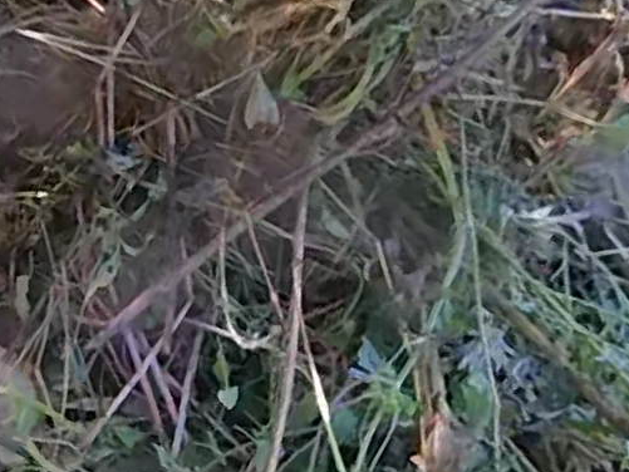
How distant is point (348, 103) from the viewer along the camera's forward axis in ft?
1.700

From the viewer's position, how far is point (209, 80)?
55.4 cm

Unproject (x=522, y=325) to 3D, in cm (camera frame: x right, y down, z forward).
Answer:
(13.6, 6.4, 57.5)

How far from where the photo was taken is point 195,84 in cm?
55.2

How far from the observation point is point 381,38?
1.698 ft

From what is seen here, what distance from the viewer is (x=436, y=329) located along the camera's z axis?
535 millimetres

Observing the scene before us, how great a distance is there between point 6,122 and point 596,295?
500 millimetres

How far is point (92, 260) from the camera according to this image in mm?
501

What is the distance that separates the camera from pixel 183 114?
530 mm

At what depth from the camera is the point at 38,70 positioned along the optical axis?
2.099ft

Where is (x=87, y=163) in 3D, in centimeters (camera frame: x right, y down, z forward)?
(-16.3, -5.2, 54.3)

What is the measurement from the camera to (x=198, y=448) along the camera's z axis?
1.666ft

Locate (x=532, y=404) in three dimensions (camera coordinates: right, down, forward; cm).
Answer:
(14.3, 11.7, 57.0)

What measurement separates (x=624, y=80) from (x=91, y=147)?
1.689ft
